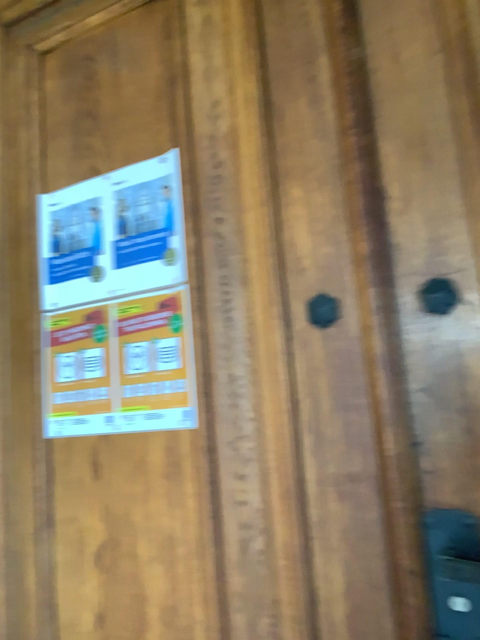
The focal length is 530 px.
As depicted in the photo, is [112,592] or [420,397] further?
[112,592]

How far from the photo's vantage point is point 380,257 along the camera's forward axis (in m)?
0.94

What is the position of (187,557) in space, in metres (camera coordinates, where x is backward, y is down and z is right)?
(-1.06, 0.49, -0.10)

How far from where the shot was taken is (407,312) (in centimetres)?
92

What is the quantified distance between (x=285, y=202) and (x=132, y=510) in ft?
2.36

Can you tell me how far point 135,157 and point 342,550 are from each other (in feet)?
3.08

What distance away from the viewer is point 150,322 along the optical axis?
1161mm

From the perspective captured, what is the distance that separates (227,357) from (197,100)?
0.56 meters

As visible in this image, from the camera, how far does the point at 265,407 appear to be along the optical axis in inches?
39.7

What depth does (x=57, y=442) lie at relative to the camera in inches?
49.3

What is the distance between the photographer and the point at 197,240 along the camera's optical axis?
1.11m

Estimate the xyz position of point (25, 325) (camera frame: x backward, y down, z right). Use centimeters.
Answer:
(-137, 3, -55)

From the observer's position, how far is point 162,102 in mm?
1218

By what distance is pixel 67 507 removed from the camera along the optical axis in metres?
1.22

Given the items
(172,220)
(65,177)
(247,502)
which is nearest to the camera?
(247,502)

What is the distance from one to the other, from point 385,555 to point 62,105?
1270mm

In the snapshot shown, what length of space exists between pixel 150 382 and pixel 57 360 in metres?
0.28

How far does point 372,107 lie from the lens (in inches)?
38.5

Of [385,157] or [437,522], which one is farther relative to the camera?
[385,157]

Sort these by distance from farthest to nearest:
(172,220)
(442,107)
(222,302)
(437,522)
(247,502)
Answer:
1. (172,220)
2. (222,302)
3. (247,502)
4. (442,107)
5. (437,522)

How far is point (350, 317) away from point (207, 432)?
0.36 meters

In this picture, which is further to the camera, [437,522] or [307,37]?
[307,37]

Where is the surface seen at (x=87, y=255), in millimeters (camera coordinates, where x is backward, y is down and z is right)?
(-1275, -139, -363)
